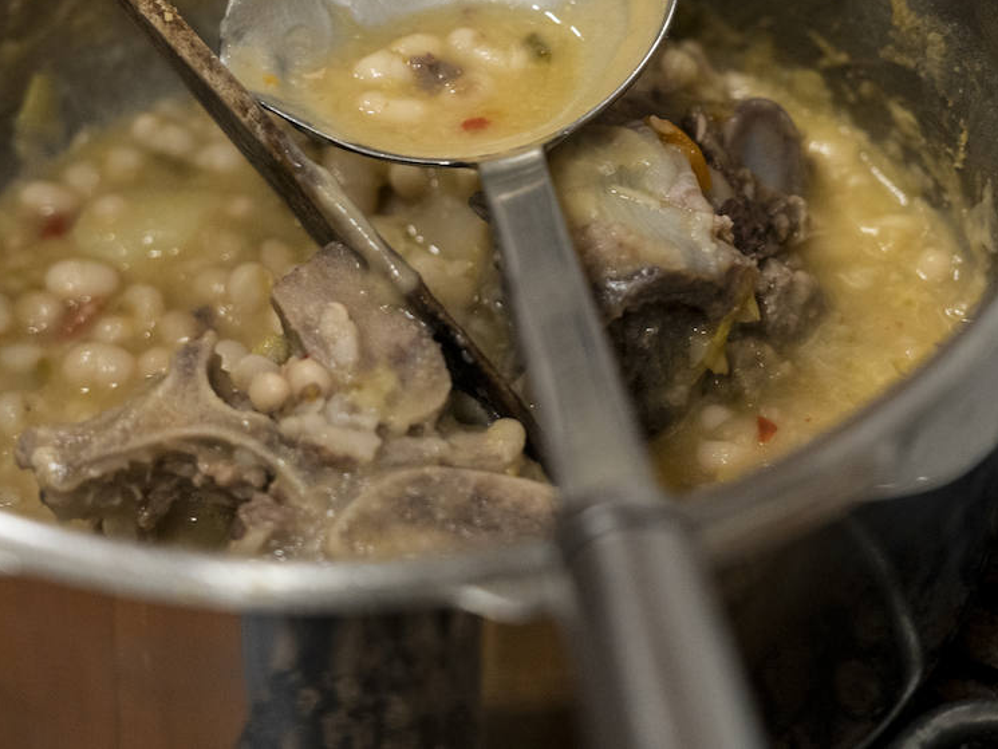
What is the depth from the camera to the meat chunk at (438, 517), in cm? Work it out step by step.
Opposite edges: (328, 525), (555, 495)
Real span across the view ≈ 3.5 cm
Span in pixels = √((555 − 328)² + (525 − 495)²) = 229 px
Focal length ≈ 2830 px
Depth = focal length × real span ÷ span in pixels = 2830 × 3.5 ÷ 229 = 43.3 cm
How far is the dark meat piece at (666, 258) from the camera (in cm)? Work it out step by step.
Opposite edges: (594, 128), (692, 401)
Real span across the view ≈ 5.1 cm
Span in pixels = √((692 − 594)² + (401 − 128)²) = 290 px
Depth = focal length × real span ÷ span in pixels = 2830 × 5.1 ÷ 290 = 49.8 cm
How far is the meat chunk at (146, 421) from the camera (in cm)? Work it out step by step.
Opposite edges: (19, 458), (294, 458)
Real span across the view ≈ 4.4 cm
Span in pixels = 294 − 19 = 275 px
Depth = focal length × real span ÷ span in pixels = 2830 × 4.4 ÷ 275 = 45.3 cm
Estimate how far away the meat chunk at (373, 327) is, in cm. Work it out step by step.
Opposite edges: (294, 268), (436, 415)
Real span across the view ≈ 3.4 cm
Span in pixels = √((436 − 294)² + (415 − 268)²) = 204 px
Depth = focal length × real span ÷ span in pixels = 2830 × 3.4 ÷ 204 = 47.2 cm
